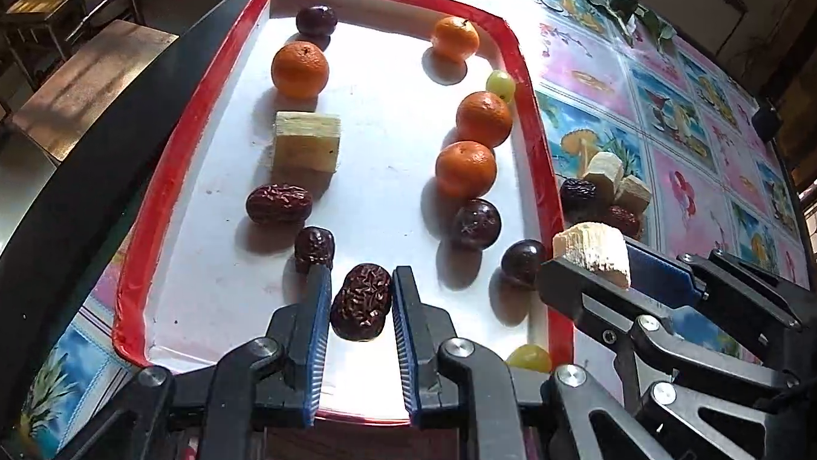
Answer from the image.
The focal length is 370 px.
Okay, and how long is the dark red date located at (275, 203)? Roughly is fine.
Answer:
3 centimetres
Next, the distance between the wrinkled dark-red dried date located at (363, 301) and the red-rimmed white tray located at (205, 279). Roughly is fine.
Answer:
9 centimetres
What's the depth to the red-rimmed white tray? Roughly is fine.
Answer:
17 centimetres
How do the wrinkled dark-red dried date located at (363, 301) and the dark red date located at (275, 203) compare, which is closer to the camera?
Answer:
the wrinkled dark-red dried date
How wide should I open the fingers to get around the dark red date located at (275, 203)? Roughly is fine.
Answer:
2 centimetres
